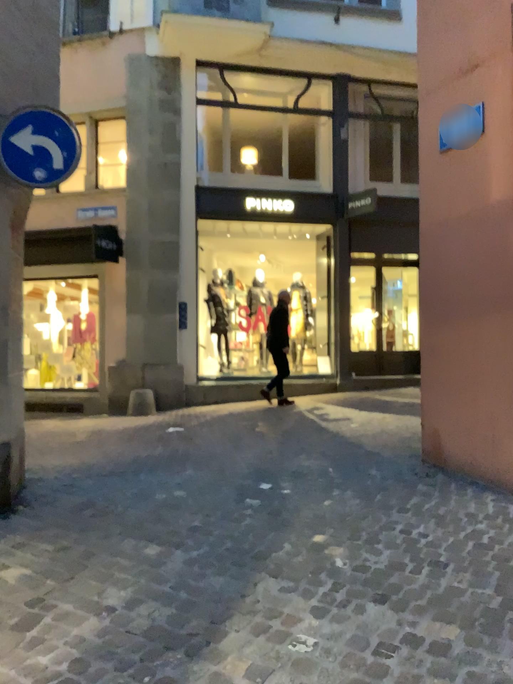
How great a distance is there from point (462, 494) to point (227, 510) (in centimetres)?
153

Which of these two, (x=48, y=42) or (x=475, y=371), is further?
(x=48, y=42)

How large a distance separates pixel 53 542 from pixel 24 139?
8.37 feet

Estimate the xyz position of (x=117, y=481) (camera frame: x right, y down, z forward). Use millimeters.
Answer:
(-1020, 1084, 4230)

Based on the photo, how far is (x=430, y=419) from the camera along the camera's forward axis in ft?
14.4

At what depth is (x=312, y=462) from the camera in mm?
4688

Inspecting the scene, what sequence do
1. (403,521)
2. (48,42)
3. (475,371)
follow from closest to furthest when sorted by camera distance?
(403,521) → (475,371) → (48,42)

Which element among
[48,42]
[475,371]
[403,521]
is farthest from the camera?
[48,42]

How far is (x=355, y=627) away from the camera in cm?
224

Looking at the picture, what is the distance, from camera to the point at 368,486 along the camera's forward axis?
13.1ft

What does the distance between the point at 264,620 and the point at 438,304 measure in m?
2.74

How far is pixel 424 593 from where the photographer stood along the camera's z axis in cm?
247

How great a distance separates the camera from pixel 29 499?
3863mm

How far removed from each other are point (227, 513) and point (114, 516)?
699 millimetres

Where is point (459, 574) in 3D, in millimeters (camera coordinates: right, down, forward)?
(931, 1094, 2607)

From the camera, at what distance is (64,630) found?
94.1 inches

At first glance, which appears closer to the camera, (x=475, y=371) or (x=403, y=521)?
(x=403, y=521)

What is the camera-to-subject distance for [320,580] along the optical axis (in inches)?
104

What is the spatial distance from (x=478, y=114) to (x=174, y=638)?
365cm

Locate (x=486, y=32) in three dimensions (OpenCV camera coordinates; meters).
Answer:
(1.55, -2.03, 3.84)

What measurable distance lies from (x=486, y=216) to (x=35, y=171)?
300 cm

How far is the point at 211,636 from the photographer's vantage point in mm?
2250
